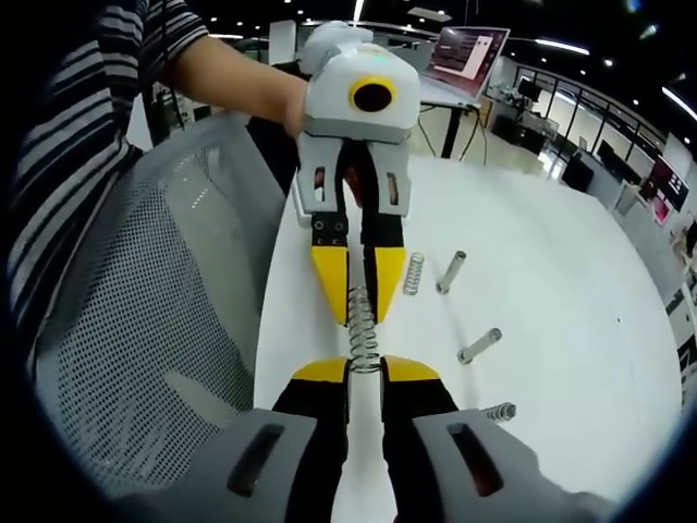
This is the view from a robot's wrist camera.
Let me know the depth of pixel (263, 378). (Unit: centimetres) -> About 17.7 centimetres.
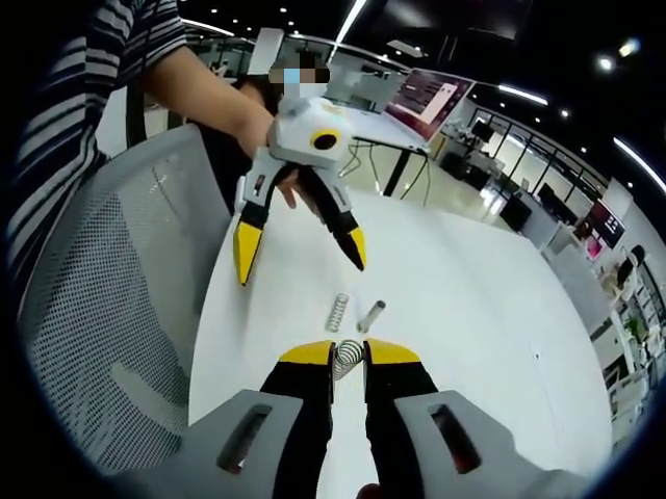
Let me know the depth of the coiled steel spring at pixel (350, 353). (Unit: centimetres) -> About 11.9 centimetres.
